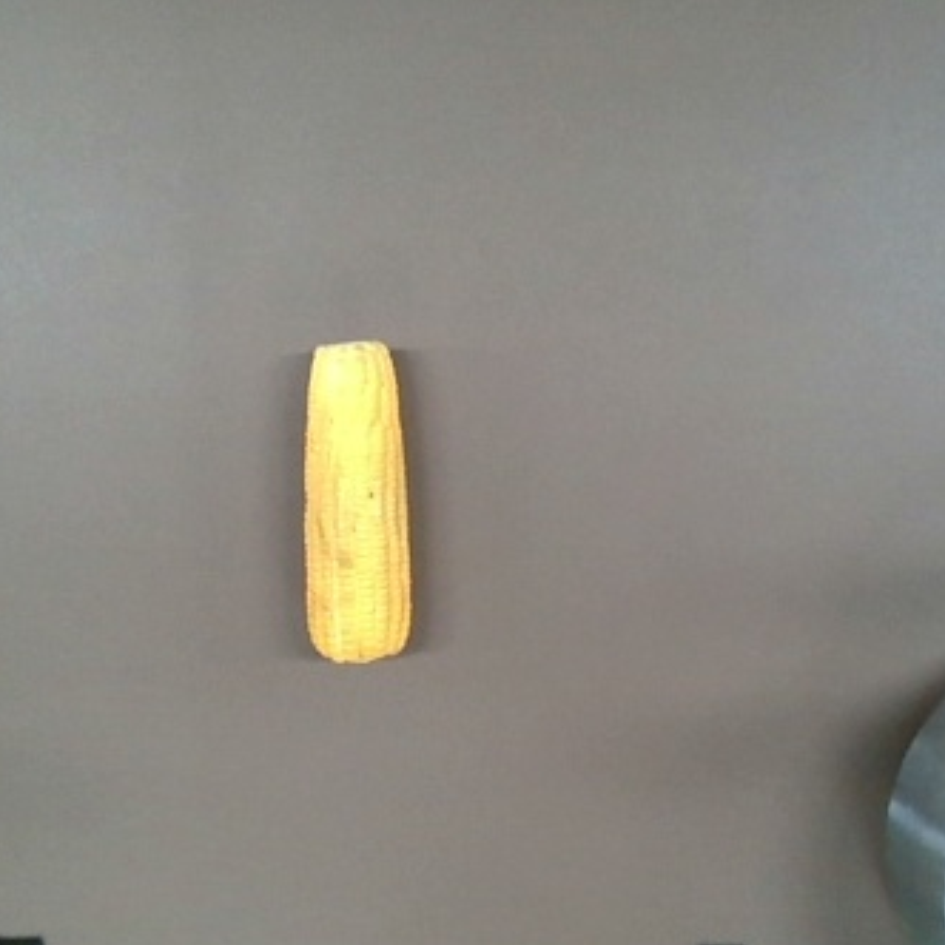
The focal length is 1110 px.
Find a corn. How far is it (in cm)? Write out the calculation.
Pixel: (354, 525)
Edge pixels: (348, 345), (362, 661)
Span in the image = √((362 - 348)² + (661 - 345)²) = 316 px
Real span ≈ 15.1 cm
Depth = focal length · real span / span in the image = 1110 · 15.1 / 316 = 53.0 cm
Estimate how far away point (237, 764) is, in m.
0.589
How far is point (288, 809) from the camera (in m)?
0.594
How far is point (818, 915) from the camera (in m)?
0.607
